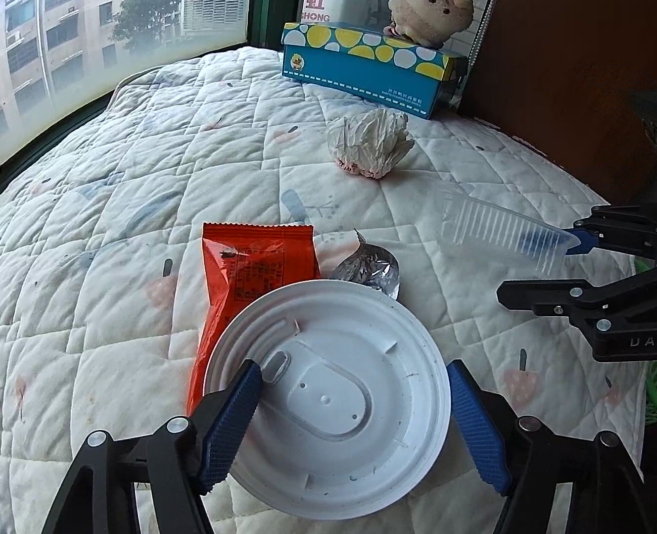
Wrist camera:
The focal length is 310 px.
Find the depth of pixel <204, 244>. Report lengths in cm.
Approx. 15.9 cm
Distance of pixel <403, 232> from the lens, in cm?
Approx. 20.1 cm
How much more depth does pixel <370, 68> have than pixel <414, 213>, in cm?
Approx. 9.5 cm
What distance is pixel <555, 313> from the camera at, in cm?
Approx. 12.5 cm
